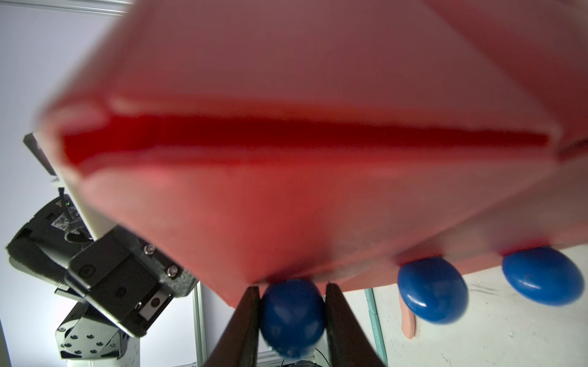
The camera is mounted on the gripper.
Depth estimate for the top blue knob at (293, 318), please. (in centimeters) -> 7.0 cm from the camera.
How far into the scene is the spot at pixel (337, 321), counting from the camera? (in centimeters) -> The depth is 6.3 cm.
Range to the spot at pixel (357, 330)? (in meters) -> Close to 0.060 m.
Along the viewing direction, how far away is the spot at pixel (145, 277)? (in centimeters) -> The depth is 15.9 cm.
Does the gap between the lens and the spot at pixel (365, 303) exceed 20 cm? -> yes
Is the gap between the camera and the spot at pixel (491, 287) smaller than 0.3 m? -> yes
